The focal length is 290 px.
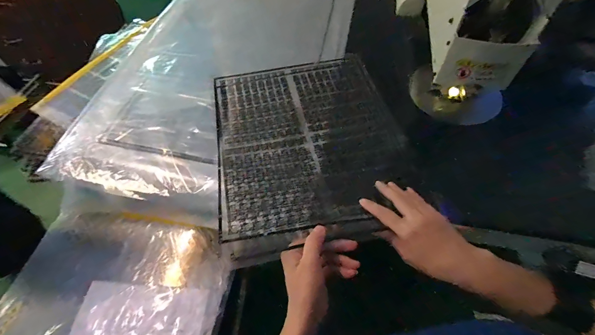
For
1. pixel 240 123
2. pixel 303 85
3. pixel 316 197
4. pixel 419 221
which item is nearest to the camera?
pixel 419 221

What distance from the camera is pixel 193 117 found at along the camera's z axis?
569 millimetres

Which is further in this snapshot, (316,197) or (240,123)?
(240,123)

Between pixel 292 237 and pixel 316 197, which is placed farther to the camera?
pixel 316 197

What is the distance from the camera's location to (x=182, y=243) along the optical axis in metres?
0.767

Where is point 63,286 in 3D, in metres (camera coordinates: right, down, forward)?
(-0.623, 0.318, 0.764)

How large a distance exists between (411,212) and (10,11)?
1.858 metres

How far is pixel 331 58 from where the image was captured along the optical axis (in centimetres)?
67.8

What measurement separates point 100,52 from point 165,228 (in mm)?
774

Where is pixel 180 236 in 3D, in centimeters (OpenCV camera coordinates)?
(-31.9, 18.7, 78.1)

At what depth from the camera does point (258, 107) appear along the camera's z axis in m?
0.578

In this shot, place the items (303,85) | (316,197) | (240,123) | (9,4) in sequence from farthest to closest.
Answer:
(9,4) > (303,85) > (240,123) > (316,197)

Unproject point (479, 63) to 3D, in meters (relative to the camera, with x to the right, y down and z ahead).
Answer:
(0.308, -0.176, 0.485)

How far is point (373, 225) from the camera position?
389mm

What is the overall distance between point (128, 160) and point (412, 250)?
0.489 metres

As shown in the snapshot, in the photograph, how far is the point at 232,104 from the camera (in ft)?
1.905

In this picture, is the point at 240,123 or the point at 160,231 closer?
the point at 240,123

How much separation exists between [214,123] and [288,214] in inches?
10.17

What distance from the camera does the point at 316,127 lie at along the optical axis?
542 mm

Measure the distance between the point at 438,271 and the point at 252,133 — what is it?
0.371 meters

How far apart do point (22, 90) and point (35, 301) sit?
129.4cm

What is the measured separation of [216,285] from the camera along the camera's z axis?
70.5 cm

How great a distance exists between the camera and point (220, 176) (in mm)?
463
